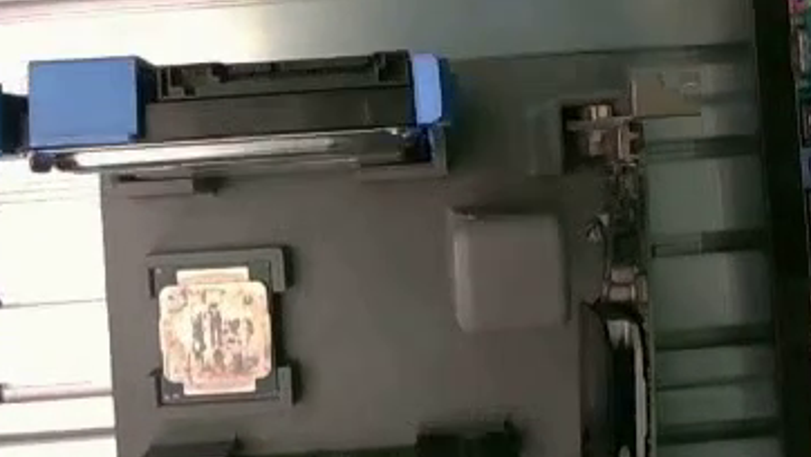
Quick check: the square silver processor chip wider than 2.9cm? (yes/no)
Yes
